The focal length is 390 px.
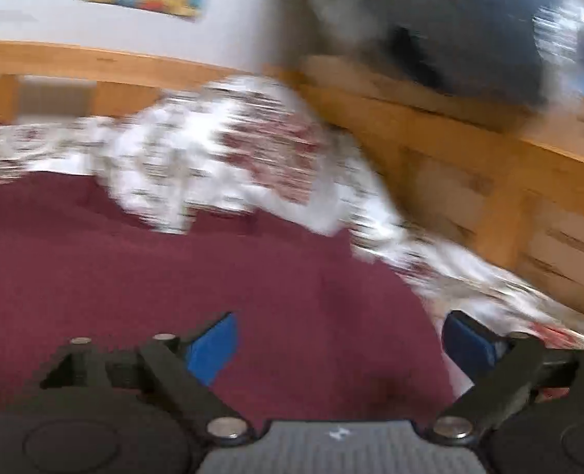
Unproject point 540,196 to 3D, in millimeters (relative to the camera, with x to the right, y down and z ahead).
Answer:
(246, -40, 323)

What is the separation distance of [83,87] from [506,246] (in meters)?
0.666

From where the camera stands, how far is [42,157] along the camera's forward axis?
442mm

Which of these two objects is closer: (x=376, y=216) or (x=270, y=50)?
(x=376, y=216)

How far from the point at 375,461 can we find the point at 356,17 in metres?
0.534

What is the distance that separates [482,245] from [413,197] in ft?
0.444

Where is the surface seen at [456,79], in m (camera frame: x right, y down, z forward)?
(0.164, -0.161, 0.342)

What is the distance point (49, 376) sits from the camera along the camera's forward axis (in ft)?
0.231

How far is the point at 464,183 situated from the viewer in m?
0.424

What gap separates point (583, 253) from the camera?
30.5cm

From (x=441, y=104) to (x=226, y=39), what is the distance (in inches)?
18.04

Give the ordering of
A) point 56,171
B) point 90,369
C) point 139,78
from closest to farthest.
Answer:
point 90,369, point 56,171, point 139,78

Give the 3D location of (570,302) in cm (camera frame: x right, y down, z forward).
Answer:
(28.2, 7.1, 31.5)

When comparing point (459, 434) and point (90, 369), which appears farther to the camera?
point (90, 369)

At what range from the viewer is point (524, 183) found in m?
0.337

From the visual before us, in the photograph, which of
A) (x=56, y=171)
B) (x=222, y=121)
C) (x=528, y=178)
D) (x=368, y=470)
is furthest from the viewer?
(x=222, y=121)

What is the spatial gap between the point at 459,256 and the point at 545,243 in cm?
9.8

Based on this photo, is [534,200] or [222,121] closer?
[534,200]

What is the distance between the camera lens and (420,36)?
35.4 centimetres

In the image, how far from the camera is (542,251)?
1.132 feet

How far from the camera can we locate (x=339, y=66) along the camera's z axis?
62.7 centimetres

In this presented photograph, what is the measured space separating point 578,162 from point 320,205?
29.7cm

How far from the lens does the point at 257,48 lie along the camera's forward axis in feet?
2.343
